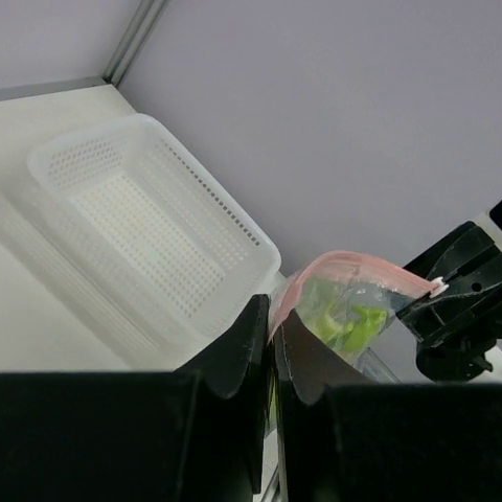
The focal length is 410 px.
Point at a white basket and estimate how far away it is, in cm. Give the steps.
Pixel: (153, 229)
Endpoints: (81, 267), (223, 188)
Apparent size = sqrt((223 - 81)^2 + (267 - 188)^2) = 162 px
True size: about 26.4 cm
Distance = focal length * true size / apparent size = 410 * 26.4 / 162 = 66.8 cm
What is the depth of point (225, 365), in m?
0.08
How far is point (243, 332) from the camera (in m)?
0.10
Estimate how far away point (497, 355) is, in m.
0.47
